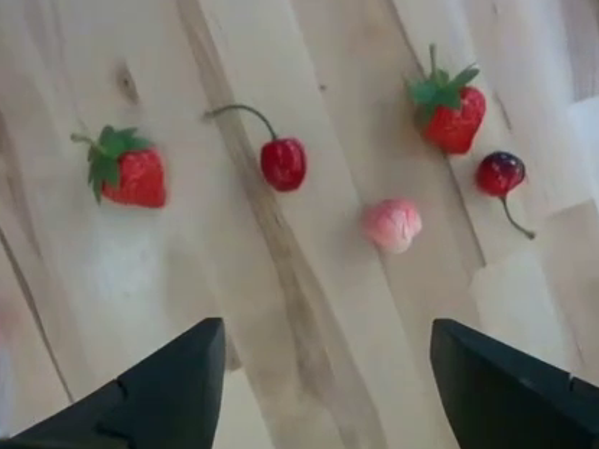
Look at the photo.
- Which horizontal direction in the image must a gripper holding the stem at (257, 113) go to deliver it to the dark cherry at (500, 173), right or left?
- Right.
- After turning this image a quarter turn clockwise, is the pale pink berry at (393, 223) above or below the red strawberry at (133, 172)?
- Below.
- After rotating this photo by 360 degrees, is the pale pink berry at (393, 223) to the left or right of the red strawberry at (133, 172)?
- Right.
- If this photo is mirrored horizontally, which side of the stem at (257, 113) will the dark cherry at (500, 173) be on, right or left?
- Left.
